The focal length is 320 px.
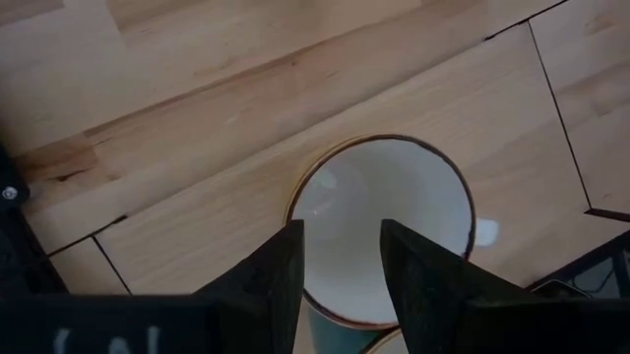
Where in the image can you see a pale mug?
[376, 220]

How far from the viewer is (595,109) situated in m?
0.366

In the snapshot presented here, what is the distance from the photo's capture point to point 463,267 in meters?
0.070

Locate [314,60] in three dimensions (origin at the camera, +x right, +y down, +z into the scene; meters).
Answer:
(-0.003, -0.112, 0.297)

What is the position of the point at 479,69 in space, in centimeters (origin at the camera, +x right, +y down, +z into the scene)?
(14.5, -9.9, 28.3)

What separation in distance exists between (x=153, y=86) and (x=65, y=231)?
14.5cm

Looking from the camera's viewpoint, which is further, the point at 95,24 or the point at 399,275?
the point at 95,24

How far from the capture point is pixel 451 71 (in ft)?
0.913

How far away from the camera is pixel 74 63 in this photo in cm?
25.8

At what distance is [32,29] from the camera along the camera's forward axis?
250 millimetres

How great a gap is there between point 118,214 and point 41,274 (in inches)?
2.76

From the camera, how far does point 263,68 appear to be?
0.945 ft

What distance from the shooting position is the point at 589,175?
1.229ft

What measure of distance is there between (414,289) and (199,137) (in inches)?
9.89

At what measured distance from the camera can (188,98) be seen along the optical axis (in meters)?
0.278

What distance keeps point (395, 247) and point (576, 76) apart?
40.5 cm

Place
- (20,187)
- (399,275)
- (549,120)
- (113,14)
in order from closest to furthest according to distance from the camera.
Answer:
(399,275), (20,187), (113,14), (549,120)

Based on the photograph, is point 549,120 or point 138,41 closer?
point 138,41
